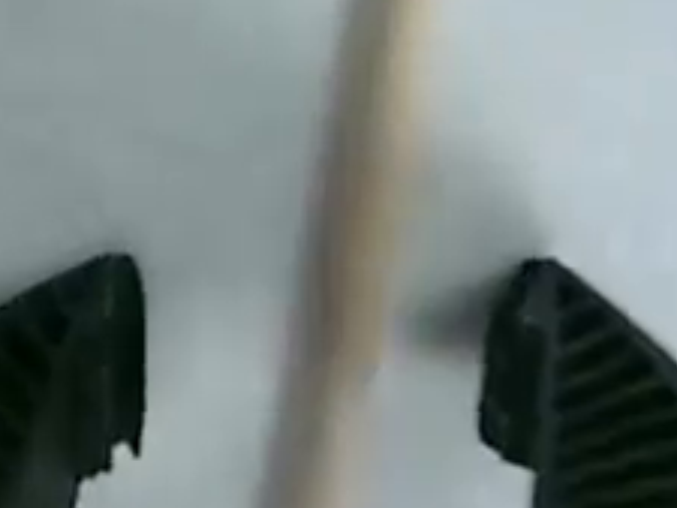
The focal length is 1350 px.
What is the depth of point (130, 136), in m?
0.138
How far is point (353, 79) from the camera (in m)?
0.138
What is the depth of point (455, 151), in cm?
14.1
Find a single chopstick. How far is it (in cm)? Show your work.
Position in the image: (392, 19)
Edge pixels: (302, 285), (394, 301)
Apparent size = sqrt((394 - 302)^2 + (301 - 285)^2) = 93 px
Physical size ≈ 1.0 cm
Depth = focal length * physical size / apparent size = 1350 * 1.0 / 93 = 14.5 cm
